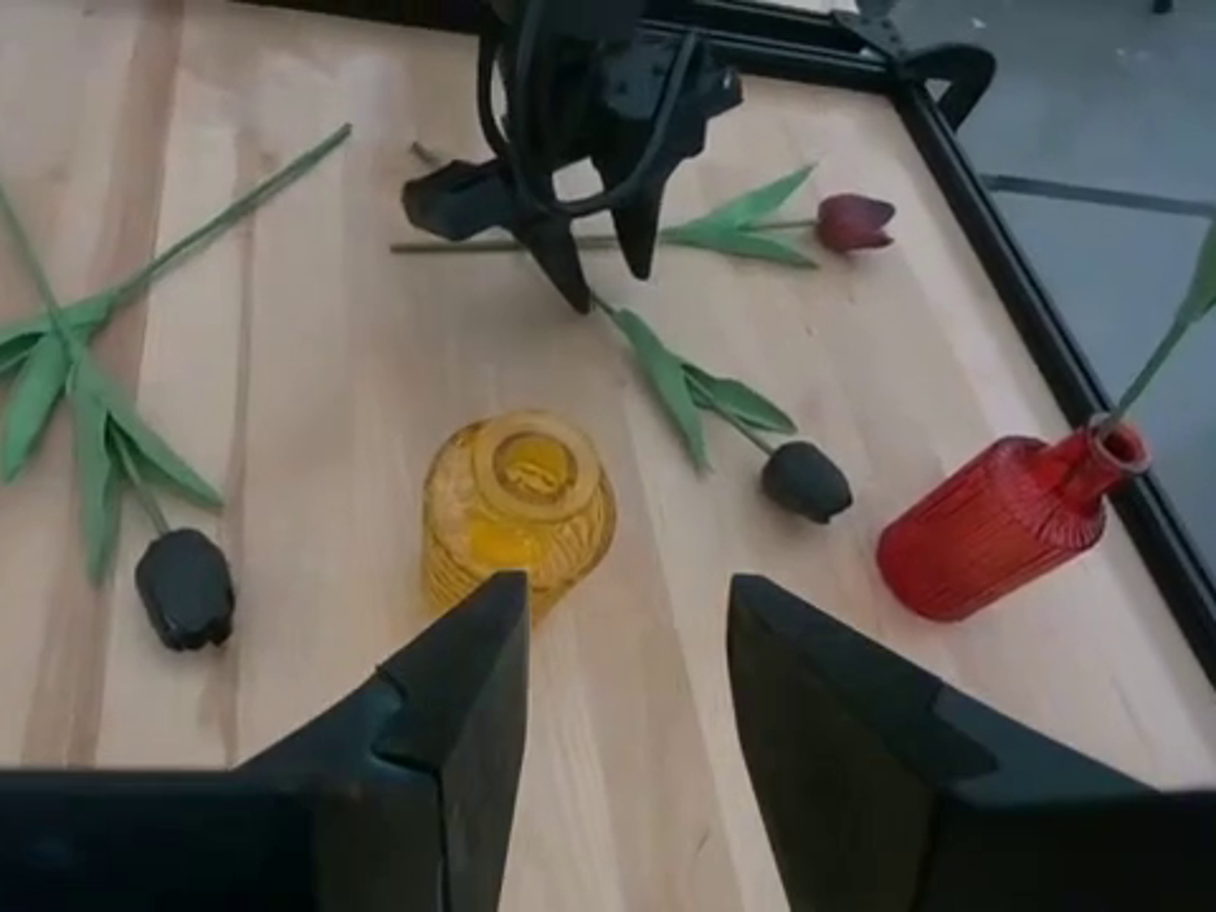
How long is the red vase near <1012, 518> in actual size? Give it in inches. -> 5.1 inches
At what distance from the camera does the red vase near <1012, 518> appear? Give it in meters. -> 0.356 meters
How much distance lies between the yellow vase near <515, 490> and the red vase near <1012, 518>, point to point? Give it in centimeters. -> 22.7 centimeters
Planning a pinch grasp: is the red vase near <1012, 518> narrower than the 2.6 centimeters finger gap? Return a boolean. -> false
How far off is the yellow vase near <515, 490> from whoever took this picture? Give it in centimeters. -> 28.0 centimeters
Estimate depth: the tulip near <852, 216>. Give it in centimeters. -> 53.1 centimeters
